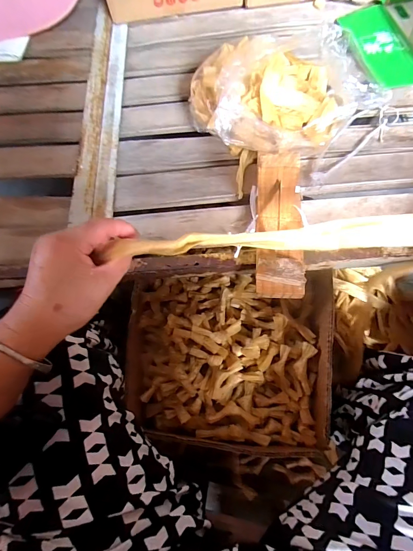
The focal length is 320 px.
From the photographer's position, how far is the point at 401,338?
2.106 ft

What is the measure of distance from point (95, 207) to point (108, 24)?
455mm

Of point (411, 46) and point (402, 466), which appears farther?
point (411, 46)

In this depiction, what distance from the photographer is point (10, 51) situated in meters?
0.64

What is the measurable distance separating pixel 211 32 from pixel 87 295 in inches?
24.56

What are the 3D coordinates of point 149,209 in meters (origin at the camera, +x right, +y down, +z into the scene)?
(-0.086, -0.100, 0.479)

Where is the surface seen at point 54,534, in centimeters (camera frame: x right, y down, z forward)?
(-13.5, 23.1, 28.2)

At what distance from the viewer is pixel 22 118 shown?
0.58 m

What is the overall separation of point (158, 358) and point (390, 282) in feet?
1.59

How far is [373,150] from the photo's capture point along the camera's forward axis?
48.1cm

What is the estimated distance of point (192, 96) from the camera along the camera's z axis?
500 mm

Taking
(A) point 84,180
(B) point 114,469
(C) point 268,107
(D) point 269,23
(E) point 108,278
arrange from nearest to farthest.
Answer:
1. (E) point 108,278
2. (B) point 114,469
3. (C) point 268,107
4. (A) point 84,180
5. (D) point 269,23

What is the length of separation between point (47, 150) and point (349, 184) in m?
0.48

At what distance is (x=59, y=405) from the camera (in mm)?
316

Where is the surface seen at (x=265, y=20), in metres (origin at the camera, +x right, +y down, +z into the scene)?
(0.112, -0.483, 0.600)

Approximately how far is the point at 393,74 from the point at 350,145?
18.3cm

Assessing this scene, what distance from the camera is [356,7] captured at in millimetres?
606

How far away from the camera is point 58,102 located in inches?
23.13

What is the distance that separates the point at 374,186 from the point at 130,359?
449 mm

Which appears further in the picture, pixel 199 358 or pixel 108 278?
pixel 199 358

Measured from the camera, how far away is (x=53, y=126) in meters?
0.56

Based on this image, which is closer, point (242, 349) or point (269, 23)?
point (242, 349)

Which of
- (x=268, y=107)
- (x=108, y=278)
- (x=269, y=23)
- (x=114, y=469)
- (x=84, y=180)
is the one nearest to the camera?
(x=108, y=278)
